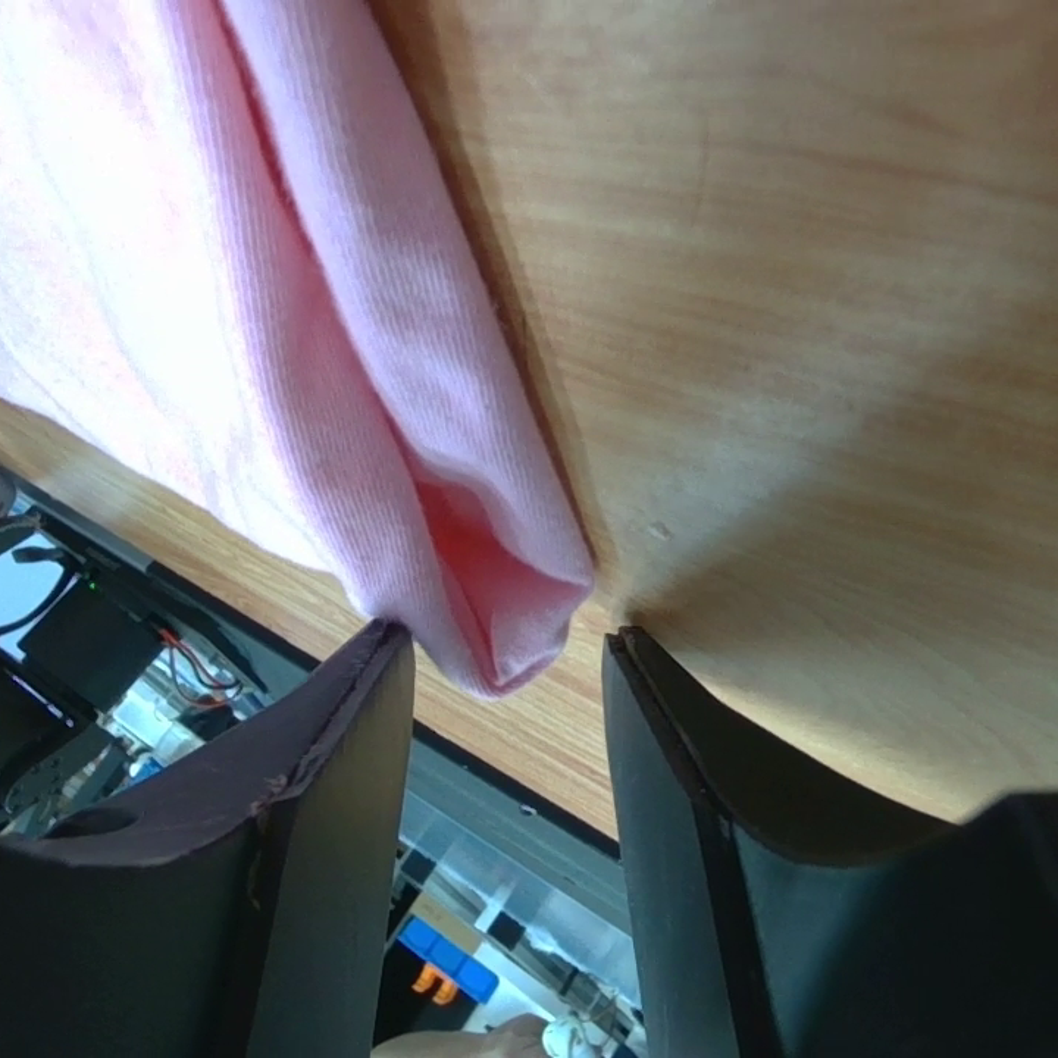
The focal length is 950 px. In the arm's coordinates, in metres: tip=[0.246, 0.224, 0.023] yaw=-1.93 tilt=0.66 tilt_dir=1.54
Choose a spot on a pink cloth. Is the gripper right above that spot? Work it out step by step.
Pink cloth: pixel (116, 185)
Going straight down, the gripper lands at: (502, 634)
Gap right in the picture ≈ -0.054 m
Gap up in the picture ≈ 0.062 m
Picture right, in the arm's axes = (cos(yaw), sin(yaw)) = (cos(-1.93), sin(-1.93)) = (-0.352, -0.936)
Picture up, in the arm's axes = (-sin(yaw), cos(yaw)) = (0.936, -0.352)
Move = gap right × picture right + gap up × picture up = -0.054 × (-0.352, -0.936) + 0.062 × (0.936, -0.352) = (0.077, 0.029) m
Target = tip + move = (0.246, 0.224) + (0.077, 0.029) = (0.323, 0.253) m
Length of the move = √(0.077² + 0.029²) = 0.082 m
Lined up (within 0.02 m)? 0.082 ≥ 0.02, so no
